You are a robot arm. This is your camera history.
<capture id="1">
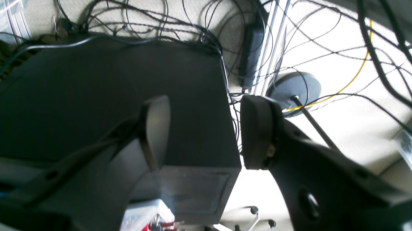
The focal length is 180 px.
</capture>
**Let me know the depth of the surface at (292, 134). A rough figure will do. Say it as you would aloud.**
three inches

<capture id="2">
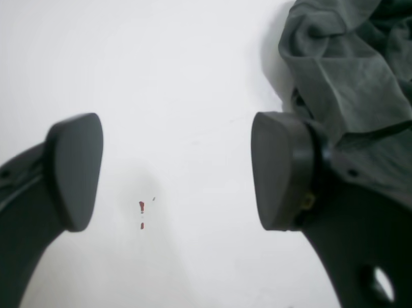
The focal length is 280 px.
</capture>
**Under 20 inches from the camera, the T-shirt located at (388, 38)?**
yes

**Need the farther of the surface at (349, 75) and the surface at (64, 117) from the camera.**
the surface at (64, 117)

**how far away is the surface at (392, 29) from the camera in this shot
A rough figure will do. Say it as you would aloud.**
twelve inches

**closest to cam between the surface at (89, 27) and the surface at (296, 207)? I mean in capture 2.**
the surface at (296, 207)

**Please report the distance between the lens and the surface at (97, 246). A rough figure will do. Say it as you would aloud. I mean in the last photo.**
eight inches

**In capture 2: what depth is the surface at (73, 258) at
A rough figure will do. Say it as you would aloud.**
eight inches

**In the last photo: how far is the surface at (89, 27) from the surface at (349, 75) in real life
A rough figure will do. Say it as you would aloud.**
twelve inches

